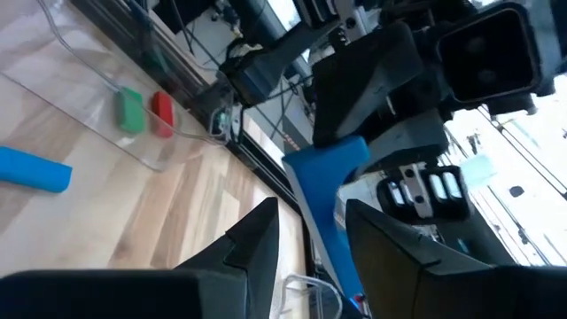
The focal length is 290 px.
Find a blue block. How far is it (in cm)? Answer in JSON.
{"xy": [30, 171], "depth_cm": 25.0}
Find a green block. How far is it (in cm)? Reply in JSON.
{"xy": [128, 123], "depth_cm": 35.0}
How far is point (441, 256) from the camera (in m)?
0.06
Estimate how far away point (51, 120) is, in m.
0.30
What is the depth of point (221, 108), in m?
0.54
